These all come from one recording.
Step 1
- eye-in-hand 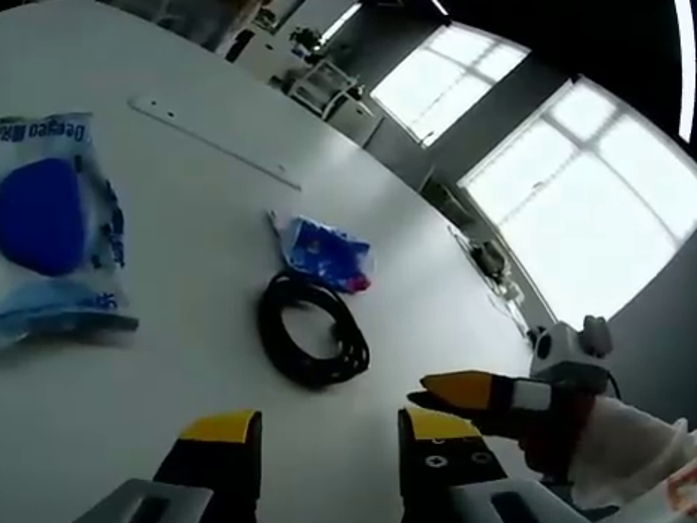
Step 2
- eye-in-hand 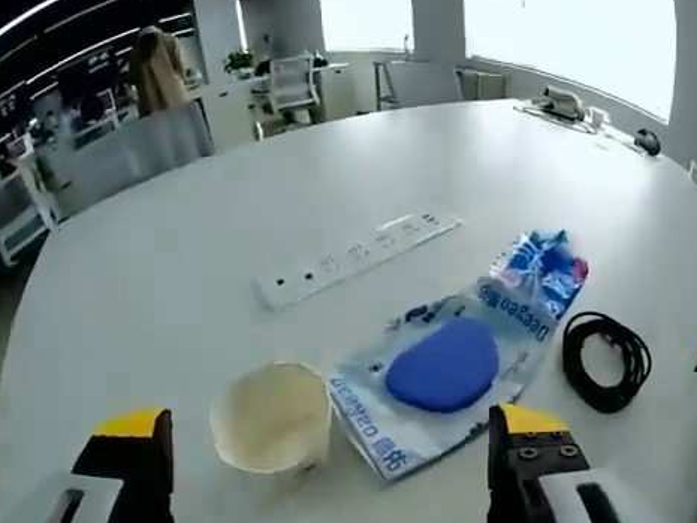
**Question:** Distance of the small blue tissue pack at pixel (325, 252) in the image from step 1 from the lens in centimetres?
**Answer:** ~38.1 centimetres

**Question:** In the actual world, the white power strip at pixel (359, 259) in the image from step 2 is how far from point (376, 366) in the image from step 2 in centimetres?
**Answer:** ~15.6 centimetres

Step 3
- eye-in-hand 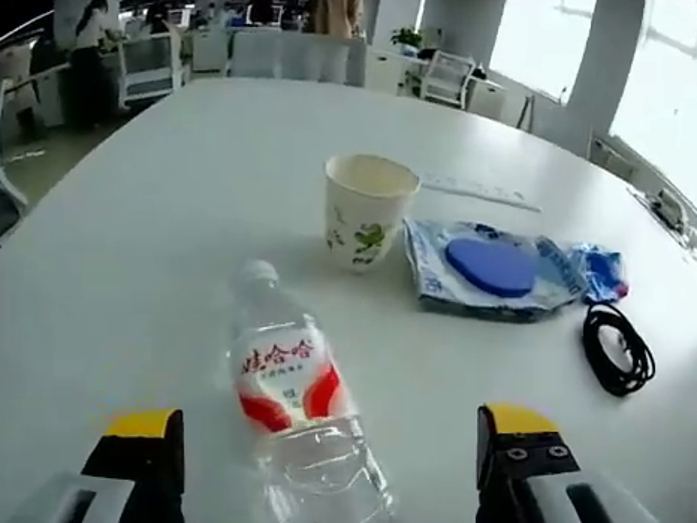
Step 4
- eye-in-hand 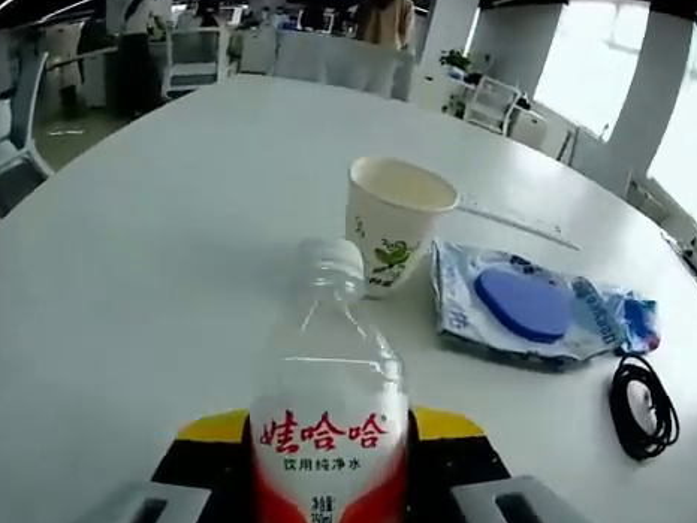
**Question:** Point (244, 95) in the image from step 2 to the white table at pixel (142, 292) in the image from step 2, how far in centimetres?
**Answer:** ~283.5 centimetres

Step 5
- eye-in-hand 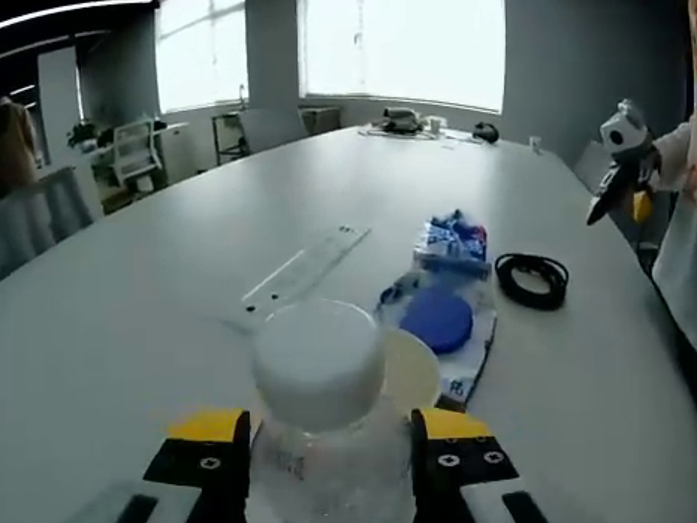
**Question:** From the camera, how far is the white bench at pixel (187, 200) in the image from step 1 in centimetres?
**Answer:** ~27.6 centimetres

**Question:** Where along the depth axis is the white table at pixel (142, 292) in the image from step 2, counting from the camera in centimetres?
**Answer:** ~35.4 centimetres

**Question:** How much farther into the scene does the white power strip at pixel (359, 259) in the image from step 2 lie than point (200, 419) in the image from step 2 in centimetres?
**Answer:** ~15.4 centimetres

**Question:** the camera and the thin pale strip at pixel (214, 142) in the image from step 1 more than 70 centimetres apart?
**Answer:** no

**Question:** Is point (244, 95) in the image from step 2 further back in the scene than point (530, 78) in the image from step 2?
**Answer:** yes

